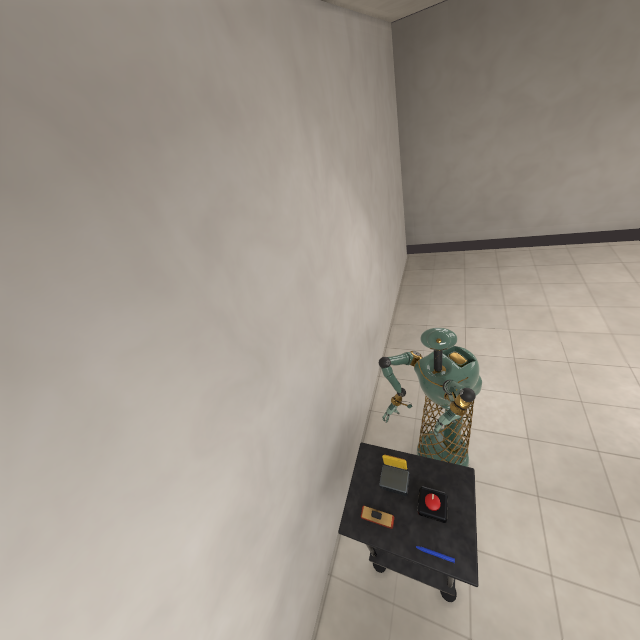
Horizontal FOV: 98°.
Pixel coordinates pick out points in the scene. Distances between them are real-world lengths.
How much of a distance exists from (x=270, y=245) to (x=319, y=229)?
54.0cm

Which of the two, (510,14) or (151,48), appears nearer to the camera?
(151,48)

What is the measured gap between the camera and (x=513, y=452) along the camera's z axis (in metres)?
2.292

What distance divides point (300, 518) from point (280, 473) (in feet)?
1.452

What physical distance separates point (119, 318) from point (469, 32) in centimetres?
488.3

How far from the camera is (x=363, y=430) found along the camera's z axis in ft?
9.053

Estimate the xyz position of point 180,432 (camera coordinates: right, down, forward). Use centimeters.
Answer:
(-42.4, 34.2, 84.2)

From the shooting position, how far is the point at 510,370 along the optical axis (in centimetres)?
284.7

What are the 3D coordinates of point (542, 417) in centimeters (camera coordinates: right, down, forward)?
(195.7, 85.7, 243.6)

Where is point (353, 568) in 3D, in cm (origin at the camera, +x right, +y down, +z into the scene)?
(24.2, 179.7, 200.3)

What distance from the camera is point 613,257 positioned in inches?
144.99

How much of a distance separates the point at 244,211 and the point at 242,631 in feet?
5.616

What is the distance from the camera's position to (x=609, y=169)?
3684 millimetres

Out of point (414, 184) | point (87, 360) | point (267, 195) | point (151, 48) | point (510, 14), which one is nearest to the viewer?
point (87, 360)

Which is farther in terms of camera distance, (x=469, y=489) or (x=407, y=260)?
(x=407, y=260)

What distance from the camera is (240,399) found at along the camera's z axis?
3.554 ft

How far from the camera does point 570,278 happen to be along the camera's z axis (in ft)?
11.799

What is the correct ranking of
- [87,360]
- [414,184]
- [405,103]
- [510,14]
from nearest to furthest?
[87,360] → [510,14] → [405,103] → [414,184]

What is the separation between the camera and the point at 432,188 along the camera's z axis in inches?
178.91

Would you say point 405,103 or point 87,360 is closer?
point 87,360

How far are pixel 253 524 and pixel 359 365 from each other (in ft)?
5.156

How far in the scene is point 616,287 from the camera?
329.7cm

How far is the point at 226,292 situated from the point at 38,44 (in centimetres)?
66.2
